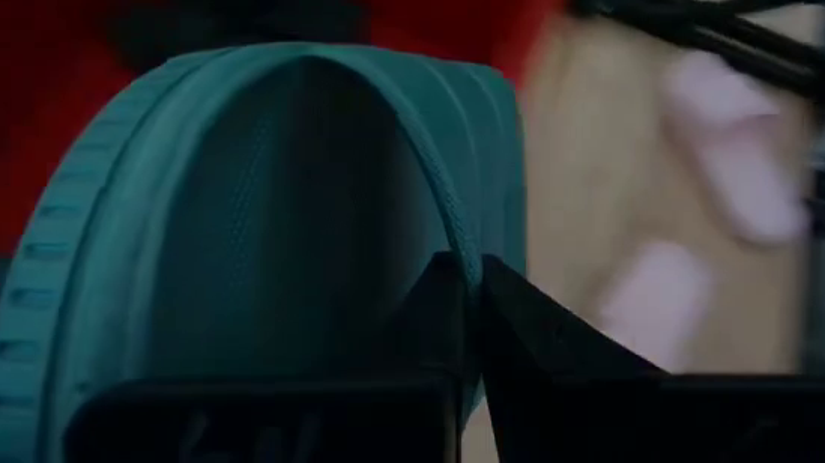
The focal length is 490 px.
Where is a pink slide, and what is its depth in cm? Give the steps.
Position in the image: (722, 114)
Endpoints: (686, 56), (795, 236)
Size in the image = √((795 − 686)² + (236 − 56)²) = 210 px
True size ≈ 24.8 cm
Depth = focal length × true size ÷ size in the image = 490 × 24.8 ÷ 210 = 57.9 cm
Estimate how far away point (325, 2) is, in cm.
56.3
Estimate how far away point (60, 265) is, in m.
0.078
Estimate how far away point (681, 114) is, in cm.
57.8
